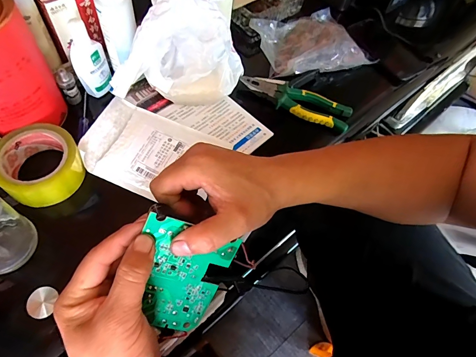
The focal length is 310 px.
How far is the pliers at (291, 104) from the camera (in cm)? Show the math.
Edges: (240, 81), (346, 123)
Actual size parallel to the image plane ≈ 19.3 cm
Apparent size = √((346 - 240)² + (123 - 81)²) = 114 px
Depth = focal length × actual size / apparent size = 310 × 19.3 / 114 = 52.5 cm
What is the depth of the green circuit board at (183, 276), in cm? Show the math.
Edges: (181, 219), (181, 332)
Actual size parallel to the image plane ≈ 9.5 cm
Apparent size = 332 - 219 = 113 px
Depth = focal length × actual size / apparent size = 310 × 9.5 / 113 = 26.1 cm
